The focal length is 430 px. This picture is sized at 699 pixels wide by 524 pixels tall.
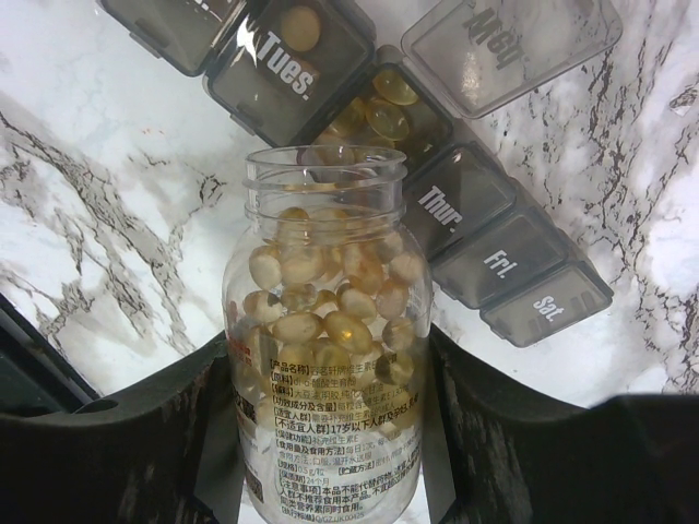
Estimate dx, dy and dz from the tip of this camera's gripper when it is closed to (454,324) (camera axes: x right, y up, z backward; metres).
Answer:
(0.052, -0.007, -0.043)

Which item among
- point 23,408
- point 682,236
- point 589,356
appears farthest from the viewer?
point 23,408

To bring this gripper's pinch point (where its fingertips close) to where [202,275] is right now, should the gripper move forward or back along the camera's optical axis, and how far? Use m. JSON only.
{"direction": "forward", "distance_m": 0.033}

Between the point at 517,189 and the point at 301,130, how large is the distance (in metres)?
0.066

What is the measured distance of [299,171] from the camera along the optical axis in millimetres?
87

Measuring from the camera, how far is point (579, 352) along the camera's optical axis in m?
0.198

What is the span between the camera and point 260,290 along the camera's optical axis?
0.298 feet

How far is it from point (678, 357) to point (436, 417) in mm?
163

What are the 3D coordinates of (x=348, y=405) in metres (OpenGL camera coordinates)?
(-0.001, -0.030, -0.091)

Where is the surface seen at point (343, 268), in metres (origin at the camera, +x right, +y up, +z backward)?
(-0.002, -0.001, -0.089)

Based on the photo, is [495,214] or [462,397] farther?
[495,214]

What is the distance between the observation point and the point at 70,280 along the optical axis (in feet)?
0.624

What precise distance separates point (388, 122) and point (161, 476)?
94 millimetres

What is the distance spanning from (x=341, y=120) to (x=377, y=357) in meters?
0.062

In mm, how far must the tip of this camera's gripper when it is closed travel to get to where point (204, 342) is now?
95

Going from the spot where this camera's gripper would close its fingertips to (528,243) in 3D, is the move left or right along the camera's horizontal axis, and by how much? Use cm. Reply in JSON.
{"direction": "right", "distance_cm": 6.1}

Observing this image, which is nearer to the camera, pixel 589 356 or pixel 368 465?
pixel 368 465

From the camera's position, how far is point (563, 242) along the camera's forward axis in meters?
0.138

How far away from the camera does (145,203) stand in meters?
0.160

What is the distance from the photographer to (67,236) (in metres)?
0.173

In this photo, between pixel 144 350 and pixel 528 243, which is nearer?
pixel 528 243

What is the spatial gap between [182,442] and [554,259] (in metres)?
0.118

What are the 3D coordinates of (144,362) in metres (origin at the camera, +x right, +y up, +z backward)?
(-0.112, -0.053, -0.229)

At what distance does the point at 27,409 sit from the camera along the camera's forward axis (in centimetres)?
26.9

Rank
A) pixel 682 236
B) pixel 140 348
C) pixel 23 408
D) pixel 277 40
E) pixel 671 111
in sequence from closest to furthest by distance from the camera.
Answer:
pixel 277 40
pixel 671 111
pixel 682 236
pixel 140 348
pixel 23 408

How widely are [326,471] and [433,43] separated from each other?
0.103 m

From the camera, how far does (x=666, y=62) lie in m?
0.116
